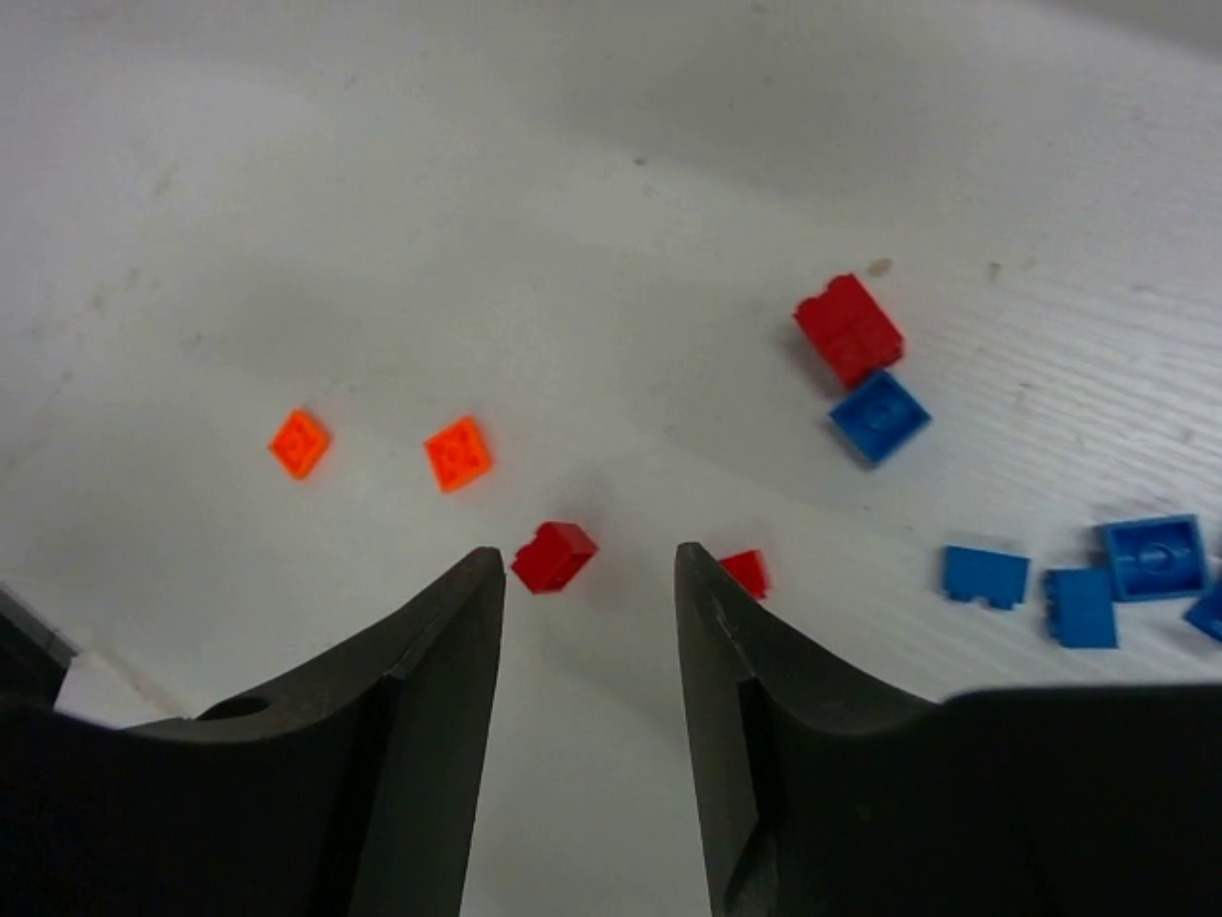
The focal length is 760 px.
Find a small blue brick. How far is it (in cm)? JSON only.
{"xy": [881, 415], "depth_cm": 16.5}
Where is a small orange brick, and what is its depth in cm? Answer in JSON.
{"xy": [461, 457], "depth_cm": 20.9}
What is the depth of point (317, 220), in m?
0.242
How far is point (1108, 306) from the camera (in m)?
0.159
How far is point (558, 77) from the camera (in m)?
0.215
